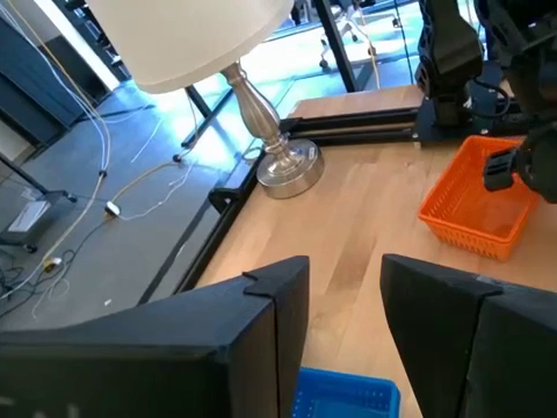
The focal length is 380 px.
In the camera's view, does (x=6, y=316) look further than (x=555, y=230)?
Yes

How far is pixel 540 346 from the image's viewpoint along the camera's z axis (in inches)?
1.72

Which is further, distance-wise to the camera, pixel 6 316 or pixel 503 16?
pixel 6 316

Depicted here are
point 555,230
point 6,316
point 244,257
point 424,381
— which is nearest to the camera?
point 424,381

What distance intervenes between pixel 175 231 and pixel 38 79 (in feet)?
10.675

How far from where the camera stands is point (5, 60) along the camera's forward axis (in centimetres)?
412.5

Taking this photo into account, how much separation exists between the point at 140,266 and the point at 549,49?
2.276 meters

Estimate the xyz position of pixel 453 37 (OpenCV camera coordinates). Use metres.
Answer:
(0.246, -0.241, 0.509)

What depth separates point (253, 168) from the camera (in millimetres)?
830

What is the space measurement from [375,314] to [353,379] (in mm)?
138

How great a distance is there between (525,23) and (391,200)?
33.6 centimetres

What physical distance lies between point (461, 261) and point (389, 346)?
0.148m

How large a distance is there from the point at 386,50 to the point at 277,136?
229.5cm

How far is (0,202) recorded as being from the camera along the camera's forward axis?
146.51 inches

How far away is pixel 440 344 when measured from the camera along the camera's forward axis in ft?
0.217

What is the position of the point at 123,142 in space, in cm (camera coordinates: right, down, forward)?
(-150.6, -65.2, 379.3)

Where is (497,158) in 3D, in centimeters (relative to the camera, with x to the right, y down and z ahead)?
(27.4, -6.3, 44.9)

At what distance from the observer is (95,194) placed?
320.8 centimetres

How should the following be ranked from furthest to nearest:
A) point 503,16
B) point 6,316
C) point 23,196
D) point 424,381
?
point 23,196
point 6,316
point 503,16
point 424,381

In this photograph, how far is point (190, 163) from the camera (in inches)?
115.60

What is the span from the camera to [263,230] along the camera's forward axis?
702 millimetres

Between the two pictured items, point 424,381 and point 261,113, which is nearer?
point 424,381

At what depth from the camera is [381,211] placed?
0.607 metres
